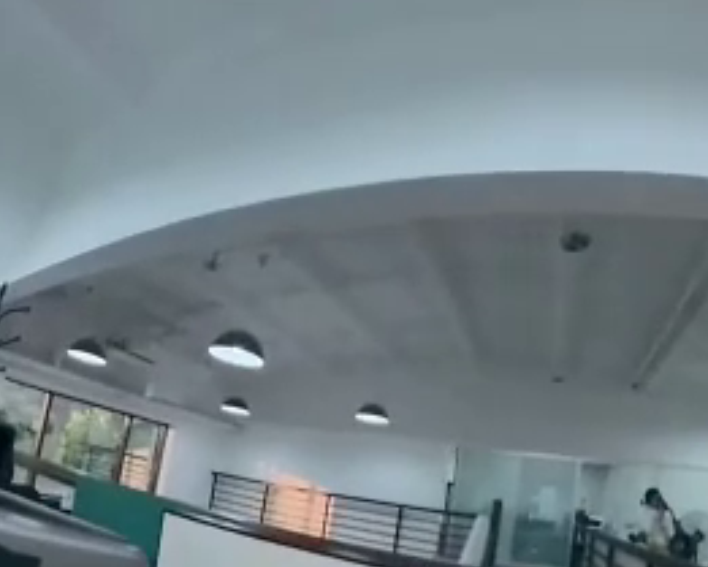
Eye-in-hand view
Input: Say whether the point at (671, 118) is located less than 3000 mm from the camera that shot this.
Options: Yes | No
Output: Yes
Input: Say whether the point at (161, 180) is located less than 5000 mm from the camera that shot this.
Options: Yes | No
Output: Yes
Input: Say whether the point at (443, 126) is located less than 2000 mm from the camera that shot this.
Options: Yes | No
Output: Yes
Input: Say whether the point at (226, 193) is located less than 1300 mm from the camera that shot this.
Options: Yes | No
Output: No
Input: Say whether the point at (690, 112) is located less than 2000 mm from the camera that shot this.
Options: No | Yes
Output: Yes
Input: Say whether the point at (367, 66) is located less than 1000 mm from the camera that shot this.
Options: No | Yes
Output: No
